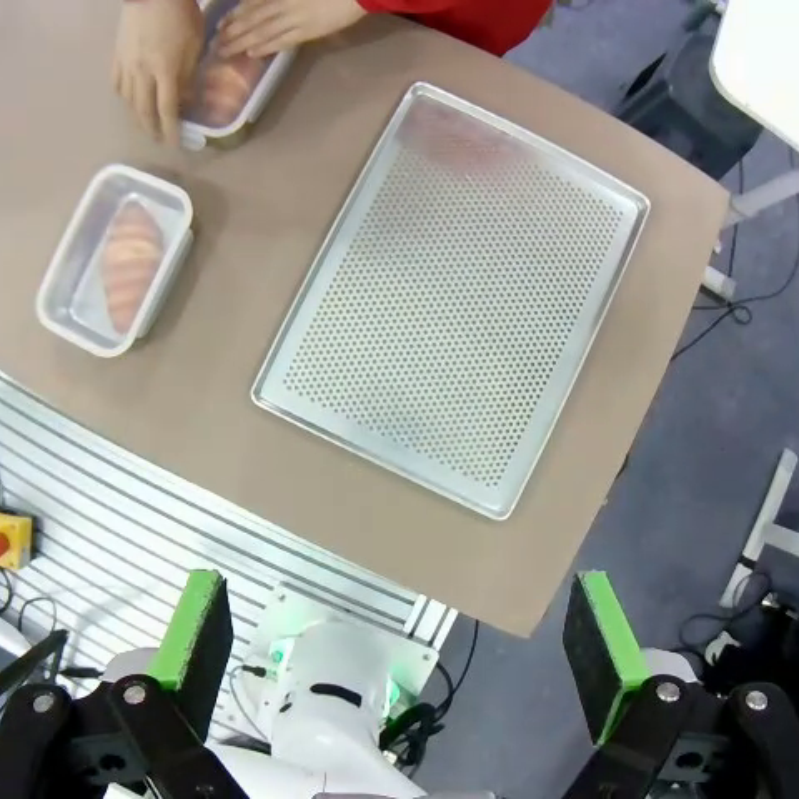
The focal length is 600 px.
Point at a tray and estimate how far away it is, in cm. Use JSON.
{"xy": [435, 340], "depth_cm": 63.7}
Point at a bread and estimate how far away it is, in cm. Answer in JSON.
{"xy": [130, 262], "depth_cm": 59.2}
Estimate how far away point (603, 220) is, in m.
0.640
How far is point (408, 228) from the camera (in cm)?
63.2
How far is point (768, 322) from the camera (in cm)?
158.1
